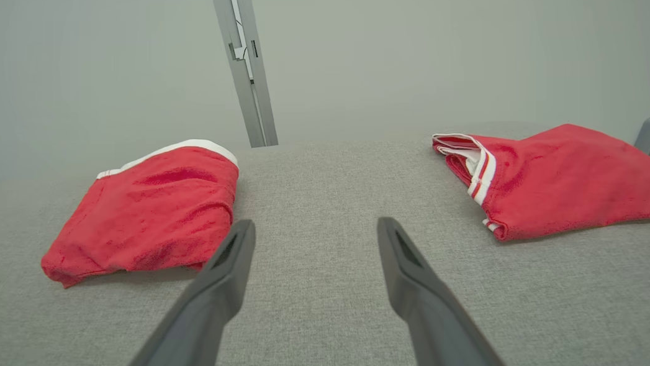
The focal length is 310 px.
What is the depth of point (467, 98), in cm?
71.6
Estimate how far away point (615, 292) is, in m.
0.201
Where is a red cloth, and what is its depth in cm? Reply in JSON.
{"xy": [148, 222], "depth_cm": 26.5}
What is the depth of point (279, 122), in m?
0.779
